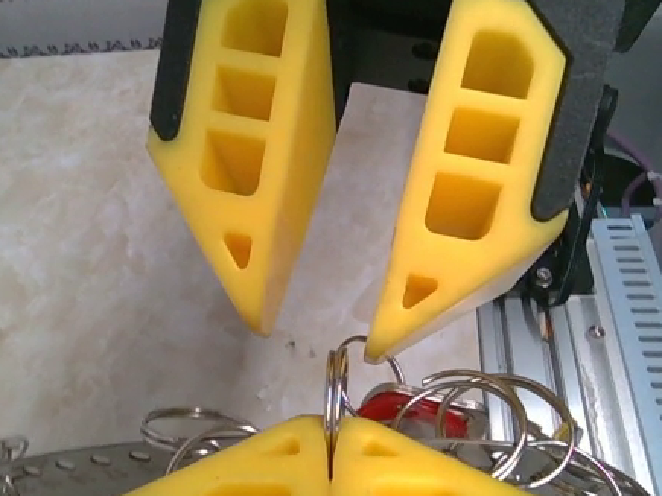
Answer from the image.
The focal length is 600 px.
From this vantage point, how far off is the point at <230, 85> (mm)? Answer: 105
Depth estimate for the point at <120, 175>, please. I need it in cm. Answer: 55.7
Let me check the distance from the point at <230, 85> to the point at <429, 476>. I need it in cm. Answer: 7.1
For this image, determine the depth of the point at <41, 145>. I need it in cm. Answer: 60.1
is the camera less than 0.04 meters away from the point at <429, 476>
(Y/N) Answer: N
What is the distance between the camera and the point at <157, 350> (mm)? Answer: 432
